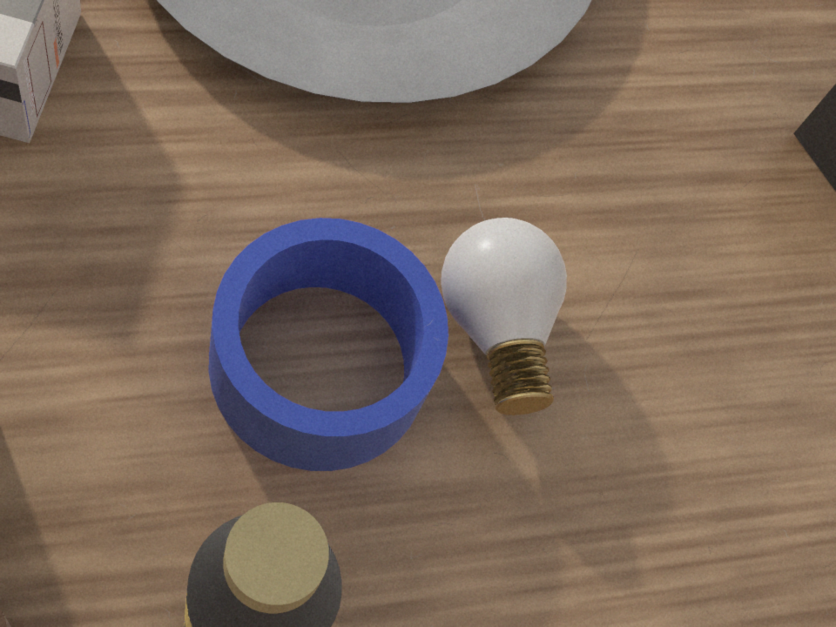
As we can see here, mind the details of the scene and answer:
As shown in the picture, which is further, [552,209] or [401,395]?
[552,209]

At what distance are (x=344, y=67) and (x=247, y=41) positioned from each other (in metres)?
0.047

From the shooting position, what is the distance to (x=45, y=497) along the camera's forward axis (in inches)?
20.56

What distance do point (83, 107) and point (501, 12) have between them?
21.2cm

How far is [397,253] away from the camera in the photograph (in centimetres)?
54.1

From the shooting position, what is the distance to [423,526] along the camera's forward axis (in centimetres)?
54.6

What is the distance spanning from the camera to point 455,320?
1.864ft

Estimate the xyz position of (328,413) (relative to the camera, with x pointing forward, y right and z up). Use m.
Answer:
(0.507, -0.035, -0.039)

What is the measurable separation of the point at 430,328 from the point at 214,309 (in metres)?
0.088

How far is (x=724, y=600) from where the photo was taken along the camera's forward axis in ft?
1.826

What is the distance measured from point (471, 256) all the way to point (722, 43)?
0.738ft

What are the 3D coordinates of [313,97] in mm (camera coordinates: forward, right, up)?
(621, -51, 105)

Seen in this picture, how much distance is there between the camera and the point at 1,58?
1.737ft

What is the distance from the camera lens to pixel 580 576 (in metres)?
0.549

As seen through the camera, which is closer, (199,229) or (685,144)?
(199,229)

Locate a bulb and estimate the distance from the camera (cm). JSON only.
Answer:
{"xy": [508, 305], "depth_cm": 54.2}

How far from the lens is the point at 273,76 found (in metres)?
0.598

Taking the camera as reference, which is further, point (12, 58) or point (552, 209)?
point (552, 209)
